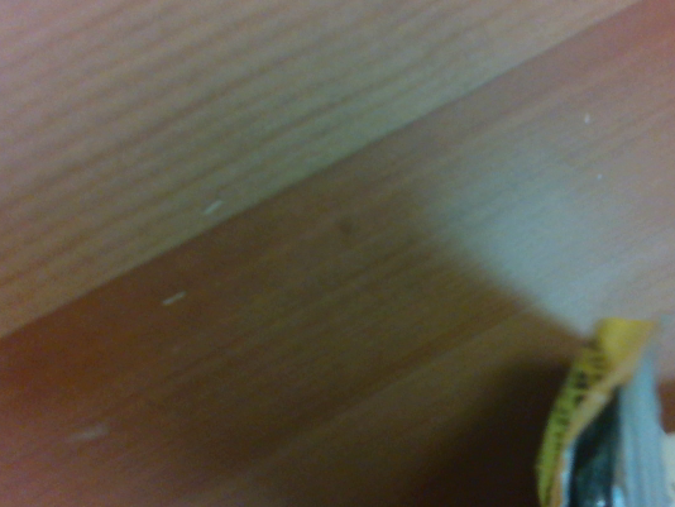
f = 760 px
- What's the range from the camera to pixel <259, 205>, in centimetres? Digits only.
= 13.9
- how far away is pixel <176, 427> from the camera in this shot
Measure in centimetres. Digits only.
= 14.5
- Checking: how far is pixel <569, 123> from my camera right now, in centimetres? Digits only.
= 15.1
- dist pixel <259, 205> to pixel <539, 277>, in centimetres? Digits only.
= 6.0
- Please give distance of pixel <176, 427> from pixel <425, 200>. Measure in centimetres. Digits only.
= 6.4
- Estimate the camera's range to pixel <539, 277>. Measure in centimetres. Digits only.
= 15.8
